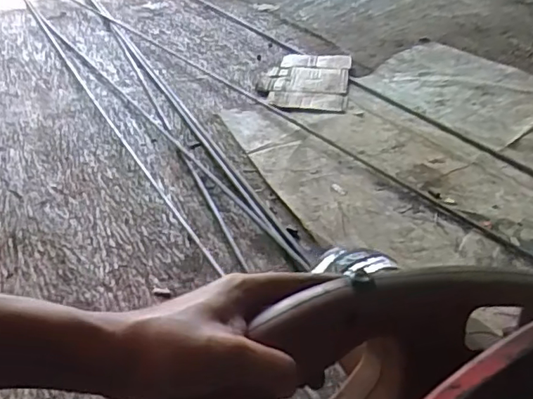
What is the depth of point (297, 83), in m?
1.72
